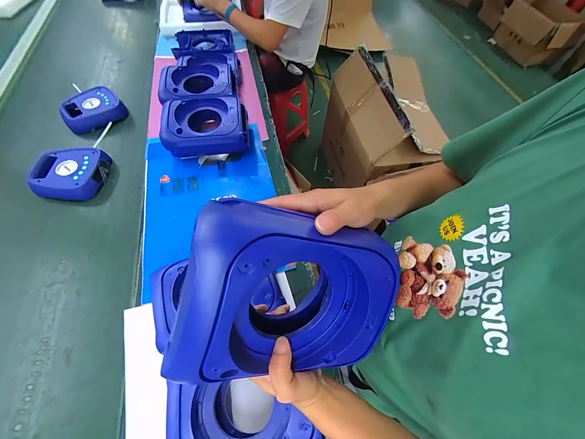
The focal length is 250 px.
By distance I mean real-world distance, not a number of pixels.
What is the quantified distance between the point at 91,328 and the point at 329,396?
521 mm

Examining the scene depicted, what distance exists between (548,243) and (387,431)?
252 mm

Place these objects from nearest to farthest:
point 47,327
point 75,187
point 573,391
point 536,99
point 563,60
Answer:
point 573,391
point 536,99
point 47,327
point 75,187
point 563,60

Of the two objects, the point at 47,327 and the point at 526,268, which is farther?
the point at 47,327

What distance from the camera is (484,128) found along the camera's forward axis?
11.50 inches

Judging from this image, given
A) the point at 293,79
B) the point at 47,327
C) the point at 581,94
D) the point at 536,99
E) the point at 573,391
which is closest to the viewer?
the point at 573,391

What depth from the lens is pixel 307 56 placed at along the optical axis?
3.967 feet

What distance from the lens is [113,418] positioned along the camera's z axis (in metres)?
0.455

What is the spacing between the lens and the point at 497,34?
1828 millimetres

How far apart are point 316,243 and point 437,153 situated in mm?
1025

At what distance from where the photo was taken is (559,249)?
0.531ft

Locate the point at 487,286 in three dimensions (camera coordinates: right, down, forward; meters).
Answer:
(0.151, 0.052, 0.196)

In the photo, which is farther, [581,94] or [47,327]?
[47,327]

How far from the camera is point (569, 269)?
15.4cm

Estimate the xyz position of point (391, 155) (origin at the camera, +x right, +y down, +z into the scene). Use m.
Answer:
(0.399, -0.256, 1.011)

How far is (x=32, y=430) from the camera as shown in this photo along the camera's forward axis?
43.1 centimetres

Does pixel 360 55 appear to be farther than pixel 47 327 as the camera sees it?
Yes

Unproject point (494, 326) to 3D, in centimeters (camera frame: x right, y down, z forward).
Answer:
(14.6, 7.7, 18.1)

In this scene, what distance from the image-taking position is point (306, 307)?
1.062ft

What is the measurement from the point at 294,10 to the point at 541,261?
1.190 m

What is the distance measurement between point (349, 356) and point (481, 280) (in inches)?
6.44

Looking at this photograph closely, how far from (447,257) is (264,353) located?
0.212m

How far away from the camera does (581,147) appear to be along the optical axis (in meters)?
0.177
